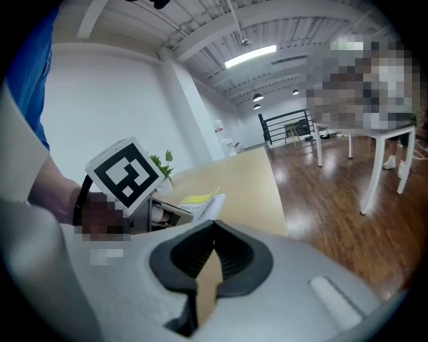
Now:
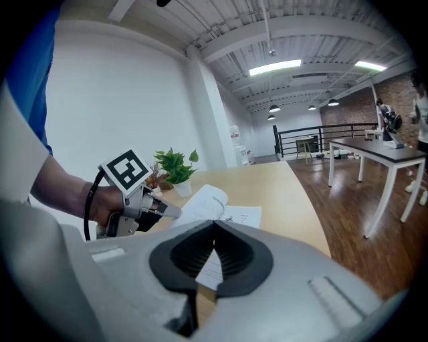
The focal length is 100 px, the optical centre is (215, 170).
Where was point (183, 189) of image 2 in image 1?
[164, 188]
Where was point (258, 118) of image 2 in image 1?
[244, 109]
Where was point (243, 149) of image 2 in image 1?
[230, 142]
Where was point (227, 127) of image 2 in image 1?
[209, 123]
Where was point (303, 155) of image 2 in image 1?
[291, 140]
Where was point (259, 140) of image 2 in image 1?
[247, 131]
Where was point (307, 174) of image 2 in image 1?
[297, 157]
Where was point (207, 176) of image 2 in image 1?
[189, 173]
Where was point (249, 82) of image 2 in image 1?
[228, 74]
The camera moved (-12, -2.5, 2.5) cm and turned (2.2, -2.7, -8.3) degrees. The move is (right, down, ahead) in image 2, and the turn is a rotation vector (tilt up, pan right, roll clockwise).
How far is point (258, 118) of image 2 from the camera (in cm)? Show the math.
Same point in image 1: (244, 109)
Lens distortion: too large to triangulate
Depth by eye ≈ 488.3 cm
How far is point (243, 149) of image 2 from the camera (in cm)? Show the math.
Same point in image 1: (230, 142)
Lens distortion: small
Without the rotation = (230, 142) rotated by (-2.2, 2.7, 8.3) degrees = (238, 149)
Shift in x = 238 − 243 = -5 px, too small to triangulate
Depth by eye ≈ 220.6 cm
